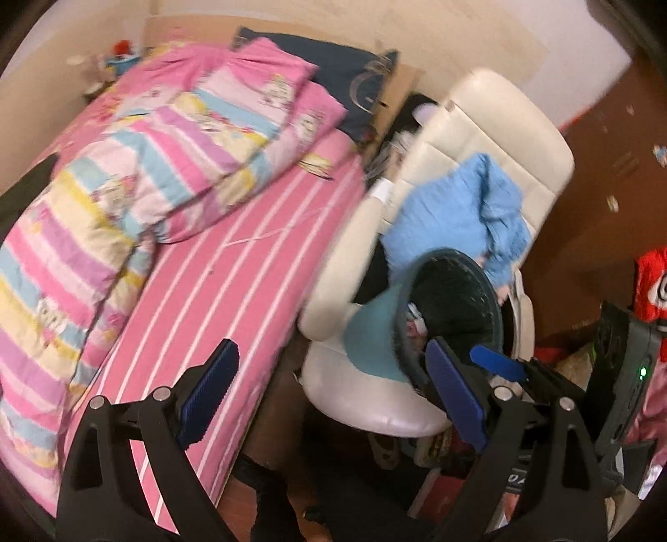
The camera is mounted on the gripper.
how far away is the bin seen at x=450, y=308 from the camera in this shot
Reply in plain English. The z-distance from the camera to the bin seen at x=450, y=308 is 0.550 m.
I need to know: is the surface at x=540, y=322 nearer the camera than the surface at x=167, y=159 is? No.
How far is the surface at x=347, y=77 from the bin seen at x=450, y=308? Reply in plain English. Measured point to point, the surface at x=347, y=77 and the bin seen at x=450, y=308 are 0.805 m apart.
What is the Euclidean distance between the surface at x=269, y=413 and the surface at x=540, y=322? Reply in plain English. The straight-line distance between the surface at x=269, y=413 and the surface at x=540, y=322 is 1.048 m.
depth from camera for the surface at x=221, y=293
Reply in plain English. The distance from the camera to the surface at x=221, y=293 is 0.584 m.
